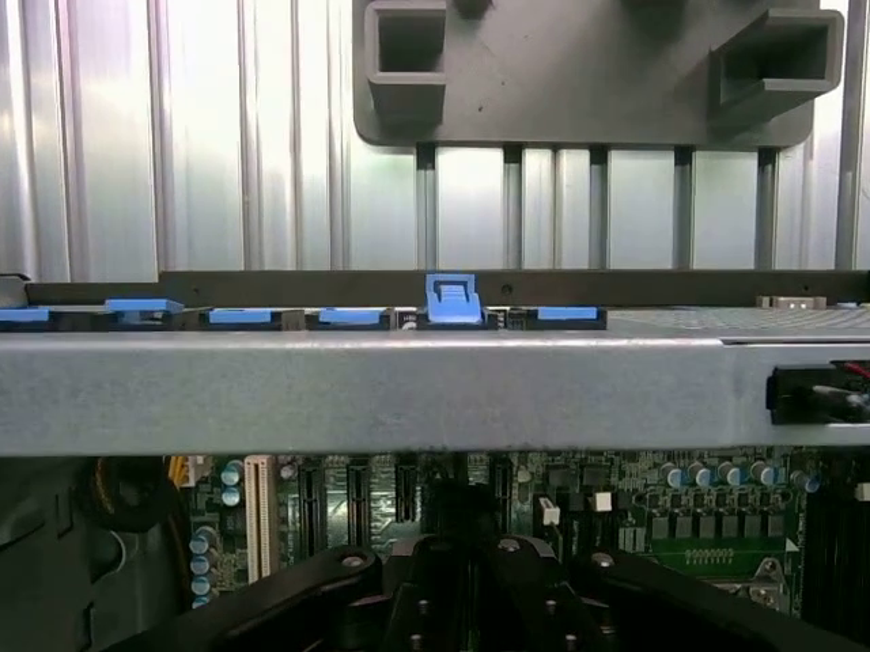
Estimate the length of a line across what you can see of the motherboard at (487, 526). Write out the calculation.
Physical size ≈ 27.1 cm
Opposite edges: (191, 522), (802, 531)
Apparent size = sqrt((802 - 191)^2 + (531 - 522)^2) = 611 px
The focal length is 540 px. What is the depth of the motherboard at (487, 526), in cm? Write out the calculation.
Depth = focal length * physical size / apparent size = 540 * 27.1 / 611 = 24.0 cm
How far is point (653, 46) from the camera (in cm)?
23.6
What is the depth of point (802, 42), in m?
0.209
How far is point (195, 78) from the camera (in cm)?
23.3
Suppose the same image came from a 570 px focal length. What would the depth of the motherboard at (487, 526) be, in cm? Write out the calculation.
Depth = focal length * physical size / apparent size = 570 * 27.1 / 611 = 25.3 cm
